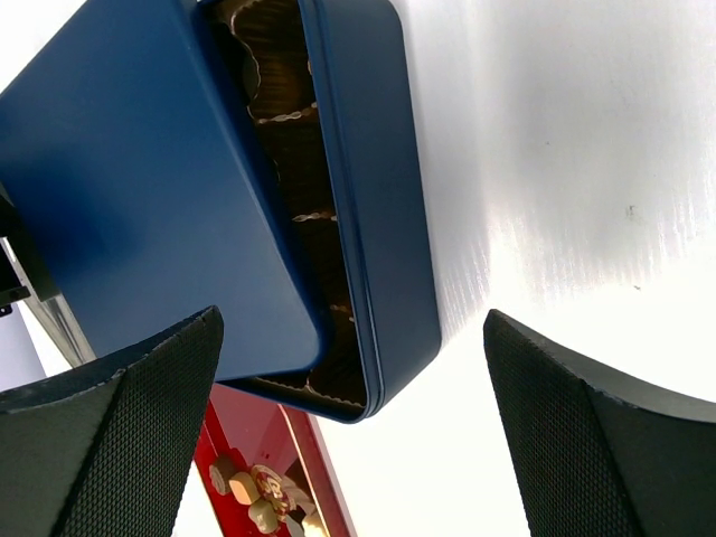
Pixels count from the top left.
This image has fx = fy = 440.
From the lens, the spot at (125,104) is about 0.197 m away.
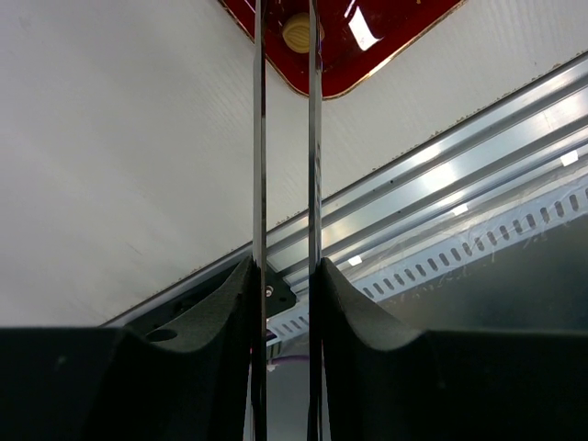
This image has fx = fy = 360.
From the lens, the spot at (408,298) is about 0.359 m away.
